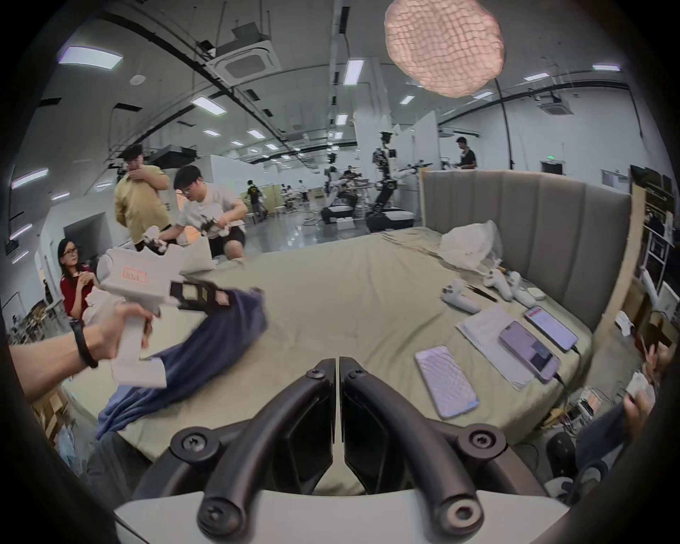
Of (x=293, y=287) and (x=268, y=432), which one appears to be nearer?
(x=268, y=432)

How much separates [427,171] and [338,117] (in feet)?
21.55

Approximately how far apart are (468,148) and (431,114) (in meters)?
1.77

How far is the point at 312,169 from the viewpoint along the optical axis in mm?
6537

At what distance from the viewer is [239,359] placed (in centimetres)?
40.3

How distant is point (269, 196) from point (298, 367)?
22.294ft

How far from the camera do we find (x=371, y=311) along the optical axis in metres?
0.52

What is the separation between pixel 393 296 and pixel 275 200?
6587 millimetres

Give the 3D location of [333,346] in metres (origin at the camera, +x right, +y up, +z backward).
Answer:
(-0.016, -0.162, -0.425)

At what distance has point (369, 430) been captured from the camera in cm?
6.5

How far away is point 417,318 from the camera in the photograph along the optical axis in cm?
46.1

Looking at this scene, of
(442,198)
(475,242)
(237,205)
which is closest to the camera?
(475,242)

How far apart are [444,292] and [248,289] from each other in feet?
2.28

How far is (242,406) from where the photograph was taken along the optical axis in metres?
0.29

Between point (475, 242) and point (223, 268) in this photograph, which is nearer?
point (475, 242)

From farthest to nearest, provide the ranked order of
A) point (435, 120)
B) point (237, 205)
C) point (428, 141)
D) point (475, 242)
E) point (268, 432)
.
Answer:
point (428, 141), point (435, 120), point (237, 205), point (475, 242), point (268, 432)

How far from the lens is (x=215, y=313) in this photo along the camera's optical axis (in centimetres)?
27.4

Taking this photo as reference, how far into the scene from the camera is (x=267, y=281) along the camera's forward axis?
78.5cm

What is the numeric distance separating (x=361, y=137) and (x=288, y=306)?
6.03 metres

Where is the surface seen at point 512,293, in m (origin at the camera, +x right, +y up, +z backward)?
(0.487, -0.059, -0.433)

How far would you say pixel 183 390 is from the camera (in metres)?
0.28

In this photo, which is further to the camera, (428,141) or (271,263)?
(428,141)

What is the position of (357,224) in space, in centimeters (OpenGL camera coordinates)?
(31.9, 90.8, -373.9)
